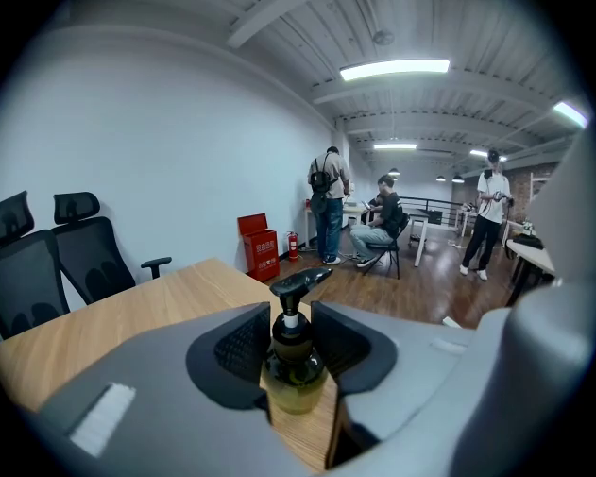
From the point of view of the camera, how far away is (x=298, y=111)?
163.8 centimetres

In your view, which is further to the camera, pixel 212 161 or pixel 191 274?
pixel 212 161

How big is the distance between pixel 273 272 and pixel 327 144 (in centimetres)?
261.7

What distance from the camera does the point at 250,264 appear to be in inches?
53.56

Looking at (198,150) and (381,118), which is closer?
(198,150)

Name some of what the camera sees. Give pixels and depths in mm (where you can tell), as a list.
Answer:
- olive-green pump bottle [295,374]
- red box [257,245]: 1292 mm
- wooden table [136,307]

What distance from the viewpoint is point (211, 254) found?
108.4 centimetres

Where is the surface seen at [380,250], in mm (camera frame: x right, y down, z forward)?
(920, 139, 1472)

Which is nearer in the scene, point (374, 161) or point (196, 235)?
point (196, 235)

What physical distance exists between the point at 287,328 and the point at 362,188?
4.649 m

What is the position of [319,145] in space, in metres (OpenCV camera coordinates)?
(0.397, -1.665, 2.278)

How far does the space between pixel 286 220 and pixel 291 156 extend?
33.97 inches

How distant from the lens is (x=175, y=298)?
270mm

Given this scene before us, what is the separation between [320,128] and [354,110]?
0.979 m

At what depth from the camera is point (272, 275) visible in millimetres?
1500

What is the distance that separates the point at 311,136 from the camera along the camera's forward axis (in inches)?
79.31

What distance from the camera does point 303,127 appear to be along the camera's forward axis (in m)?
1.808

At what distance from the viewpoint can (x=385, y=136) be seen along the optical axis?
10.079ft
